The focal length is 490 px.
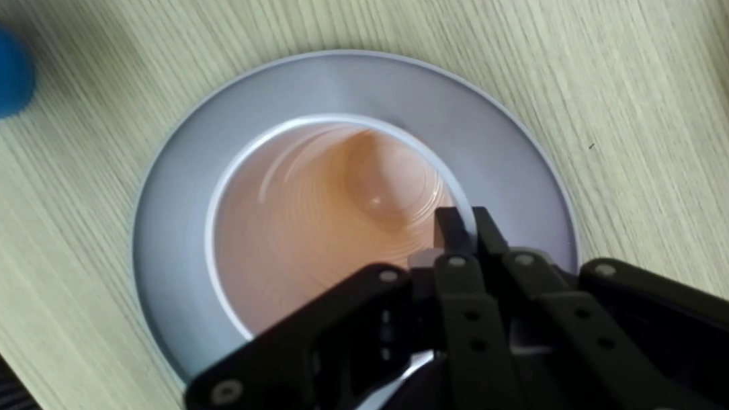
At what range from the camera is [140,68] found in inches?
11.07

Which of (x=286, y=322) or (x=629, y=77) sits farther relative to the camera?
(x=629, y=77)

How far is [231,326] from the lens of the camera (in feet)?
1.043

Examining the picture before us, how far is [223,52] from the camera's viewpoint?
27.3 cm

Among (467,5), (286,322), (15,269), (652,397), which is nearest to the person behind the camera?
(652,397)

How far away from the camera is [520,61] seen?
260 millimetres

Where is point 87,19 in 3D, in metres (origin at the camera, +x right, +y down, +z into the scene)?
(-0.155, -0.104, 0.276)

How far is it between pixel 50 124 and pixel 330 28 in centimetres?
17.8

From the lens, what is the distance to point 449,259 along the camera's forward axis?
0.129 meters

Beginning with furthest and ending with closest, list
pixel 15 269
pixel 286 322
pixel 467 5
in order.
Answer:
1. pixel 15 269
2. pixel 467 5
3. pixel 286 322

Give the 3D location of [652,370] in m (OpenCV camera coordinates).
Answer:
(0.048, 0.027, 0.081)

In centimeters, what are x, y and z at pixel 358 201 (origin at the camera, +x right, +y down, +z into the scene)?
(-0.3, -0.2, 26.6)

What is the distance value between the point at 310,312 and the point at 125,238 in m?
0.248

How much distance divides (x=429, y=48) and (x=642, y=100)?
0.118 meters

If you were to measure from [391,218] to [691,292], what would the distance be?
0.168 metres

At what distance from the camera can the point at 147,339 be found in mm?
335

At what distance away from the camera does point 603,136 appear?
0.879 ft

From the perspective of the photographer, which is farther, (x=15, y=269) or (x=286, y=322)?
(x=15, y=269)

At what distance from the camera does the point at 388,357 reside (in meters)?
0.125

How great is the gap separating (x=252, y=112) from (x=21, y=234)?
0.582ft

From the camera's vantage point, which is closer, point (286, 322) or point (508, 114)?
point (286, 322)

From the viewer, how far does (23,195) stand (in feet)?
1.024

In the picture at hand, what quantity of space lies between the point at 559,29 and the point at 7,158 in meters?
0.331
